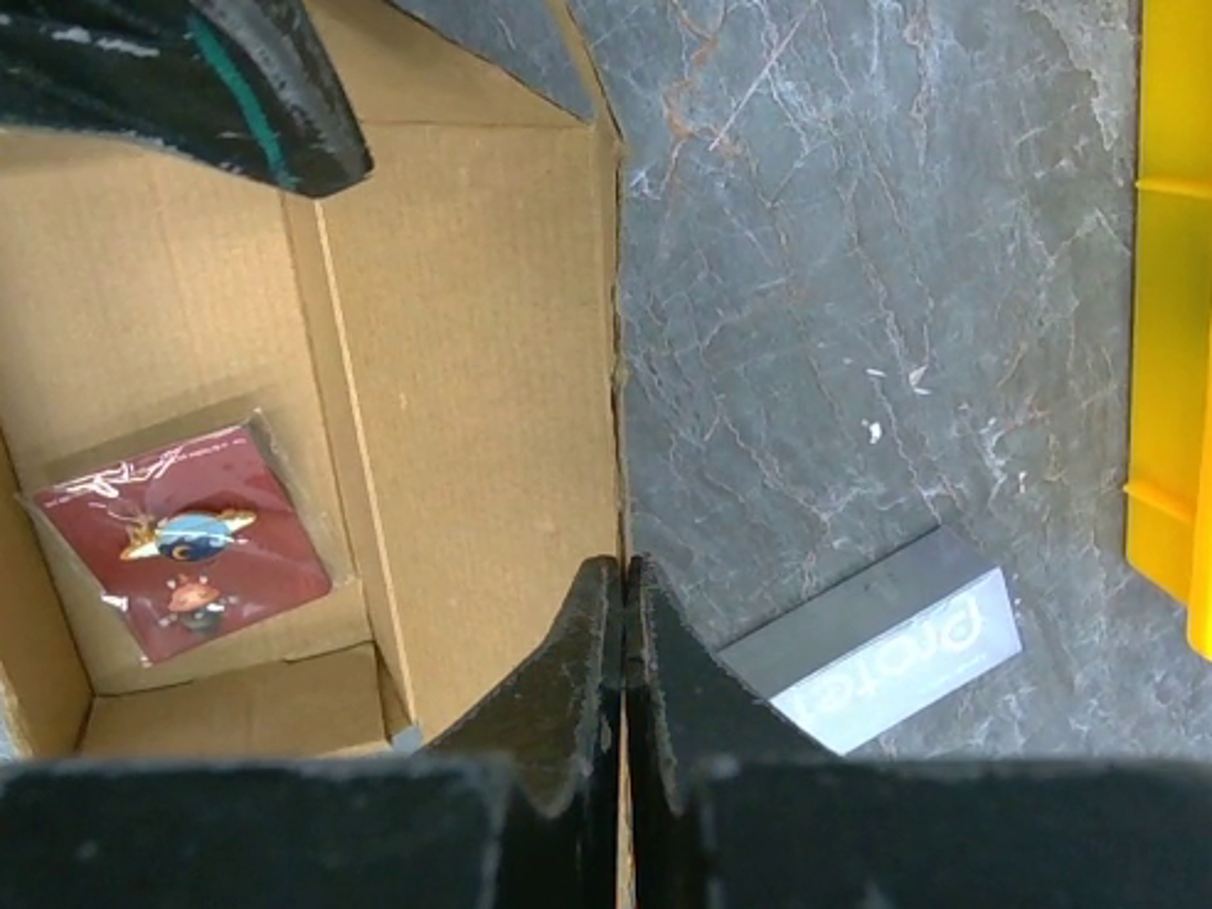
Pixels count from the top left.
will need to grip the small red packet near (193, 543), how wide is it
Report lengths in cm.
About 5.9 cm, judging by the image.

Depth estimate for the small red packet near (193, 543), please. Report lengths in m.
The depth is 0.283 m.

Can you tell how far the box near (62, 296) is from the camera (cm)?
The depth is 25.5 cm.

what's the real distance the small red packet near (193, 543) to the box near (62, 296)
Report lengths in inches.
3.0 in or so.

